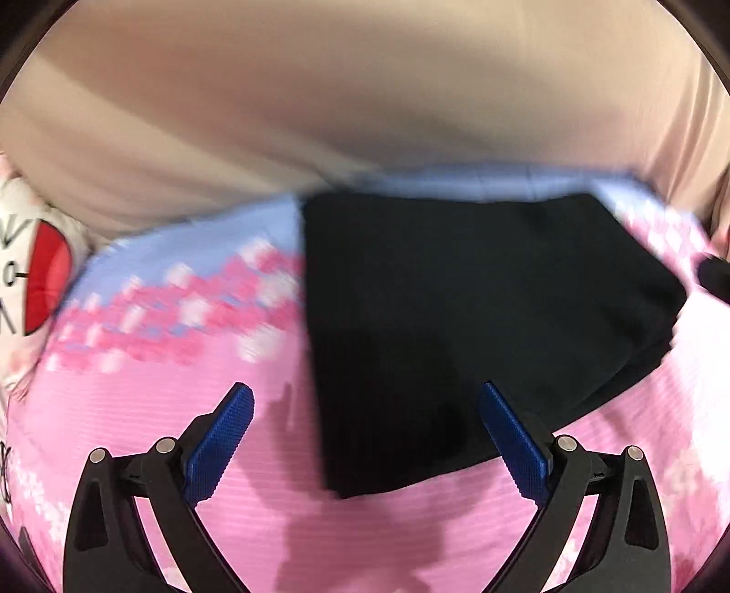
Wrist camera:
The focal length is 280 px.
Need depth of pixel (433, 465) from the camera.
13.2 cm

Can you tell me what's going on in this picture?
A gripper with two blue-padded fingers is held over a folded piece of black cloth lying on a pink, floral-patterned fabric surface.

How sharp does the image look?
Somewhat blurry, especially the background.

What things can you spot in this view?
A folded black cloth, a pink and blue patterned fabric, beige fabric behind it, a white patterned item with red at the left, and two gripper fingers.

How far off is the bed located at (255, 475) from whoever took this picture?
13.8 cm

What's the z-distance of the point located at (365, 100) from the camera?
19.3 cm

